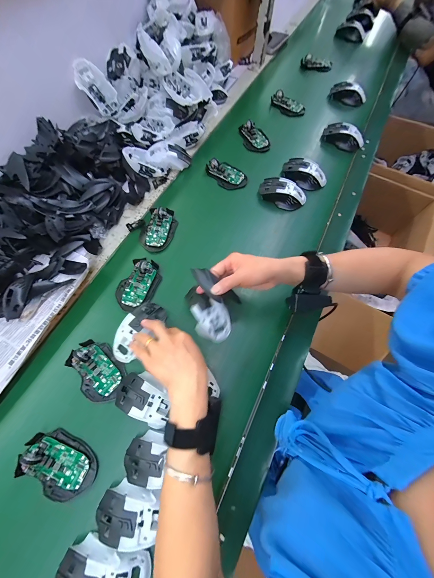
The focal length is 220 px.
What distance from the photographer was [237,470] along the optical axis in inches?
13.48

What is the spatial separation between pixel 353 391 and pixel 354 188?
0.51m

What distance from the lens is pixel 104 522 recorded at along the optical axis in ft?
0.98

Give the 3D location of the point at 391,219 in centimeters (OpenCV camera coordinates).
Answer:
(65.6, -26.3, 81.5)

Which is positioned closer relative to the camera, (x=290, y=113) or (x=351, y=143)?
(x=351, y=143)

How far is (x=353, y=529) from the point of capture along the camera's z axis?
0.16 meters

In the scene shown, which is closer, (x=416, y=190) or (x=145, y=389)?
(x=145, y=389)

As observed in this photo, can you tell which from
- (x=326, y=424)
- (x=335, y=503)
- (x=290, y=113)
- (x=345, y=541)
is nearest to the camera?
(x=345, y=541)

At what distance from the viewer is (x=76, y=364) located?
0.38 metres

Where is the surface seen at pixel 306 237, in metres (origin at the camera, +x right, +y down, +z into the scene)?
(0.247, -0.141, 0.599)

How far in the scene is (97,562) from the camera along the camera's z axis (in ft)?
0.91

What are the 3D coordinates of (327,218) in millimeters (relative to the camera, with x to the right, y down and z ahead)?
(293, -187, 573)

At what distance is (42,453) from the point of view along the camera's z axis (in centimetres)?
33.4

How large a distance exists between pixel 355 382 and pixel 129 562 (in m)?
0.38

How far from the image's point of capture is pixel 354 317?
600mm

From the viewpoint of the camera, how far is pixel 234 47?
748 millimetres

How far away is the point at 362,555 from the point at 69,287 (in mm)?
536

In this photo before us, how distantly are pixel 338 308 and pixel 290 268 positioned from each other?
1.216 ft

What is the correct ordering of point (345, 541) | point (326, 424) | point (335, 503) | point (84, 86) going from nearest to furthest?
point (345, 541), point (335, 503), point (326, 424), point (84, 86)

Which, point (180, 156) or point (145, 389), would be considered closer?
point (145, 389)

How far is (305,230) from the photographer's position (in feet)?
1.93

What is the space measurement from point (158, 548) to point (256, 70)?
1187mm

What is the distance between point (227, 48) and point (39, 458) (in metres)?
1.11
